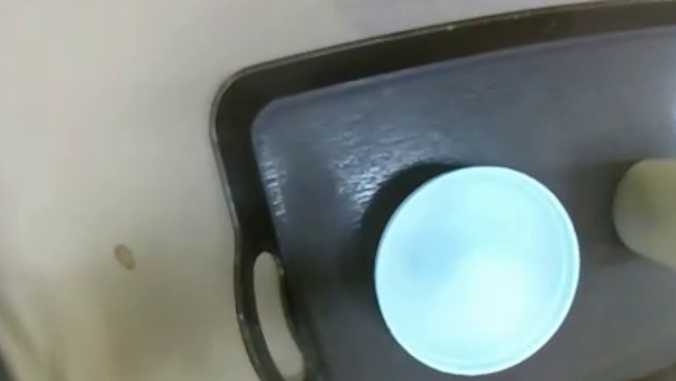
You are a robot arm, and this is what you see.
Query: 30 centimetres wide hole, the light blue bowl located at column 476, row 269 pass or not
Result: Yes
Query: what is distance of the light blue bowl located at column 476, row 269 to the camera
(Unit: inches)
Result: 12.6 inches.
